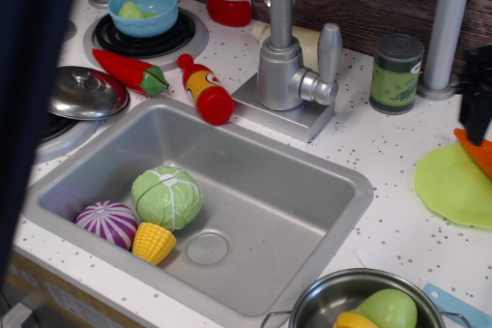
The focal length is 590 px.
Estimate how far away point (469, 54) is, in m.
0.369
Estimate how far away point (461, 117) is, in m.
0.418
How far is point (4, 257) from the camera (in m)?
0.162
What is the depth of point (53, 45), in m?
0.139
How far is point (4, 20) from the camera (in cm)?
12.8
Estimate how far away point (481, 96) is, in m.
0.377
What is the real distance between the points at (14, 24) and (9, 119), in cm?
2.3
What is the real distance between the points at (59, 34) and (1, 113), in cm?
2.3
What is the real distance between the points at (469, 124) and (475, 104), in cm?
1.7
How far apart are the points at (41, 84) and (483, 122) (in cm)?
31.5
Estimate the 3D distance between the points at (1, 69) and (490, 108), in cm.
31.9
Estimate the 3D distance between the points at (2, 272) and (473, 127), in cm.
31.5
